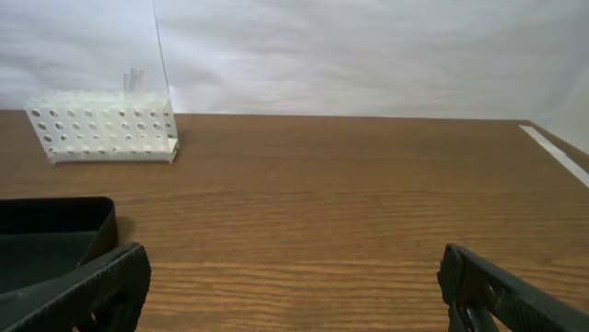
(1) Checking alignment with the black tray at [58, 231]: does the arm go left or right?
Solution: It's left for the black tray.
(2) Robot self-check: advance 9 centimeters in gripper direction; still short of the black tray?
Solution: yes
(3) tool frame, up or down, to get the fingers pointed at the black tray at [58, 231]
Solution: Move the gripper down.
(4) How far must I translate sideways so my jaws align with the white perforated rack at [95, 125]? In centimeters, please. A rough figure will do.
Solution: It comes to 29 centimeters to the left.
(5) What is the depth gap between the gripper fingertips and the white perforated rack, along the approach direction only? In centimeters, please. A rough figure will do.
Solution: Something like 33 centimeters.
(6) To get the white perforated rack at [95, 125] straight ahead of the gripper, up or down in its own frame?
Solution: It's down in the gripper's frame.
